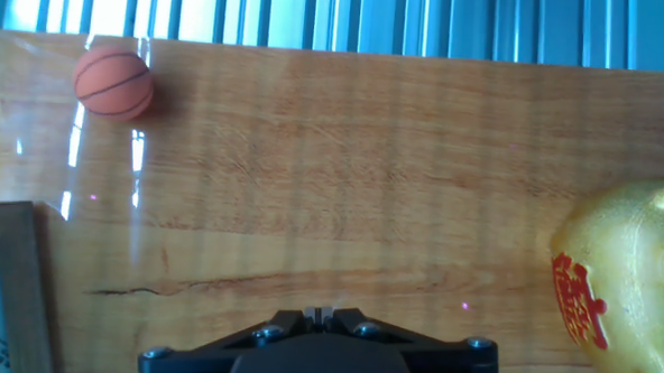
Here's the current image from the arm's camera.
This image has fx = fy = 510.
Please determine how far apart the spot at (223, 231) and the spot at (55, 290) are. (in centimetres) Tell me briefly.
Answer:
15.1 cm
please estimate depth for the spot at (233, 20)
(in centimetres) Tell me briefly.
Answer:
Approximately 45.2 cm.
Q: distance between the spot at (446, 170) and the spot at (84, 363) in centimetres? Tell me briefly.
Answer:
About 34.6 cm.
